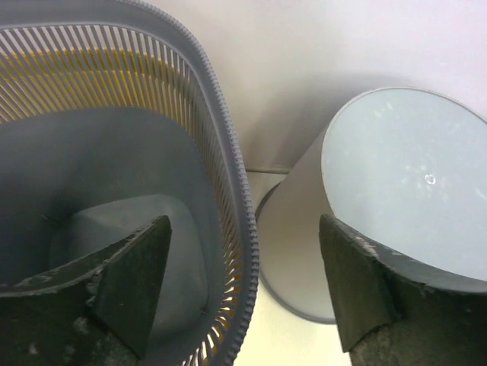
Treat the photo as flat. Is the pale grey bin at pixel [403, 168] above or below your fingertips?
above
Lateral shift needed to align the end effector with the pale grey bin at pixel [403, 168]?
133 mm right
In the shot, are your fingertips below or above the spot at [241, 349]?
above
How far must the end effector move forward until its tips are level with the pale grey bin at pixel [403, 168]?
86 mm
